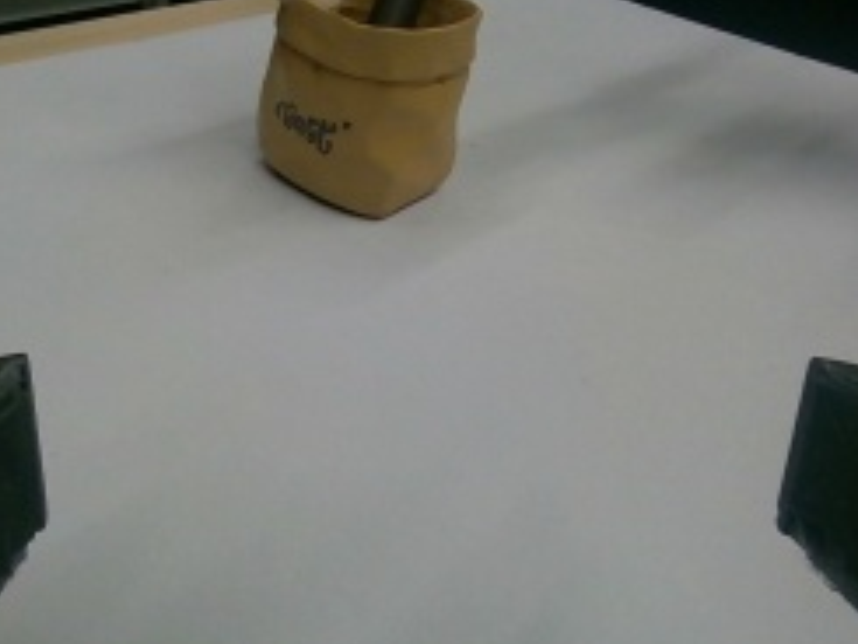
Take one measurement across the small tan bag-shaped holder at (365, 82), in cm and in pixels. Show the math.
True size ~ 7.5 cm
Opposite edges: (269, 72), (458, 111)
Size in pixels = sqrt((458 - 269)**2 + (111 - 72)**2) = 193 px
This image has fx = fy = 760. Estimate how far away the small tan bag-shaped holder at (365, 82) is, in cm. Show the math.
Depth = focal length * true size / size in pixels = 760 * 7.5 / 193 = 29.5 cm
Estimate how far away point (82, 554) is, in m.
0.176
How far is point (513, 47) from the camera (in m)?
0.499
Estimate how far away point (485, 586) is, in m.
0.182
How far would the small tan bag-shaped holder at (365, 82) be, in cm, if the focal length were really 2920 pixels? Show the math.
Depth = focal length * true size / size in pixels = 2920 * 7.5 / 193 = 113.5 cm
